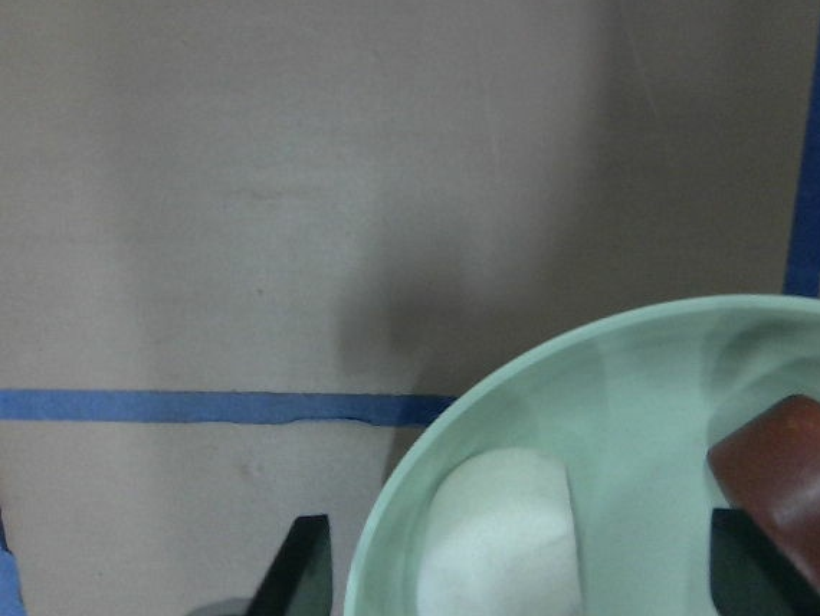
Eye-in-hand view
- Which way should the wrist shift in the image, left or right, to go from hovering above the white bun at (497, 553) to hovering above the brown bun at (813, 488)?
= right
- Should someone push the brown bun at (813, 488) rightward, as the camera sees it, to bring it within the gripper's reach?
= no
